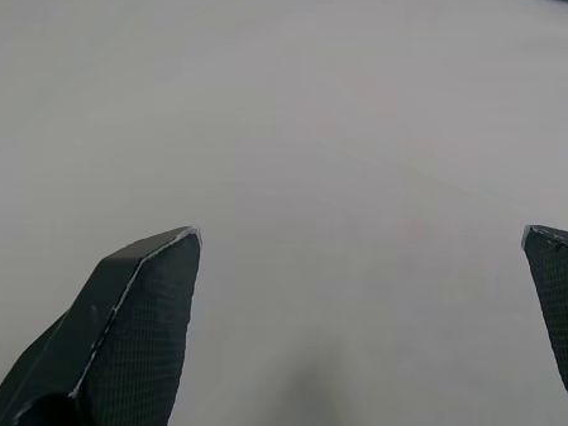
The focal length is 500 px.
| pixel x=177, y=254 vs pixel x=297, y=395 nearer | pixel x=177, y=254 |
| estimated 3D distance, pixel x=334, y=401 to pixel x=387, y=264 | 5 centimetres |
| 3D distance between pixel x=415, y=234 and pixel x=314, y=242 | 4 centimetres |
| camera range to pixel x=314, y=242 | 17 centimetres |
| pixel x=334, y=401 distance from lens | 13 centimetres |
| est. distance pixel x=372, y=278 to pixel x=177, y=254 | 8 centimetres |
